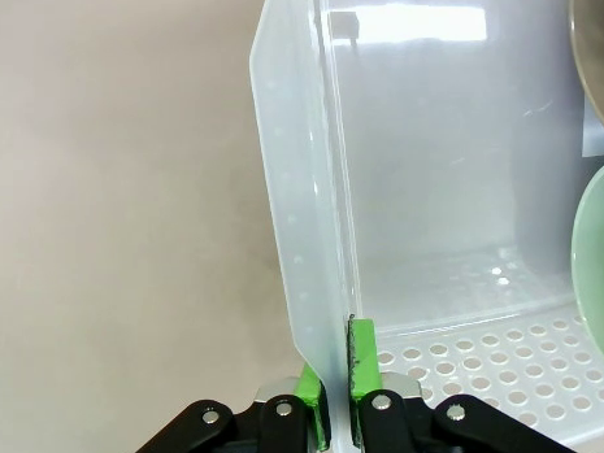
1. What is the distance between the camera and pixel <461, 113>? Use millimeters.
182 mm
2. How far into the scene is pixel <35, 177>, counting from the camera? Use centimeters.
20.0 cm
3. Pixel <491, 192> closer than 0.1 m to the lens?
No
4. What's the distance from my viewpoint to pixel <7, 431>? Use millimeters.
272 mm
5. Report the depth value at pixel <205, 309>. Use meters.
0.219 m
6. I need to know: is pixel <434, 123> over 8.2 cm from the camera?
Yes
